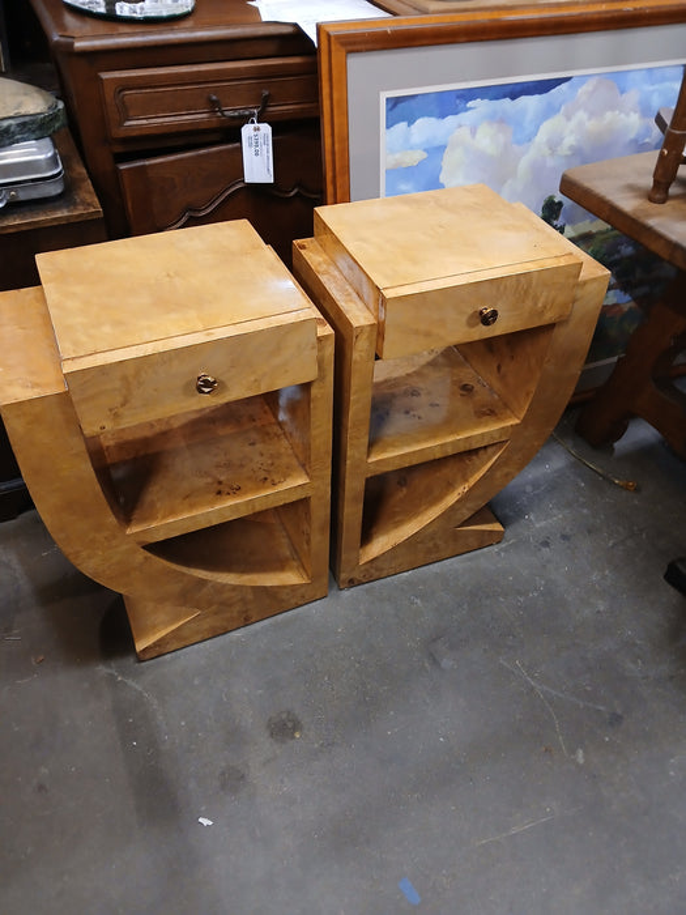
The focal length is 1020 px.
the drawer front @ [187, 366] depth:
1.20 m
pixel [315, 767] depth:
1.44 m
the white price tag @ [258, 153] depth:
1.61 m
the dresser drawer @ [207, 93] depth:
1.55 m
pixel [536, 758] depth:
1.45 m
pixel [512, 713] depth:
1.50 m
